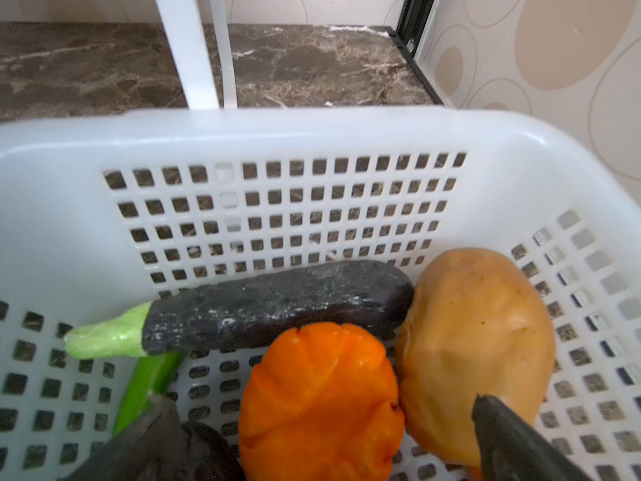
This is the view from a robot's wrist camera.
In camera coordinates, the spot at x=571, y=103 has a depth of 272 mm.
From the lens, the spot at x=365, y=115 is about 134 mm away.
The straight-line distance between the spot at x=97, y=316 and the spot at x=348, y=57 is 352 mm.
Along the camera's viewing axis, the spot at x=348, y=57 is 362 mm out.
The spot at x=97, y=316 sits 141 mm from the camera.
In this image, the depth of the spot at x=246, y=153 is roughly 126 mm.
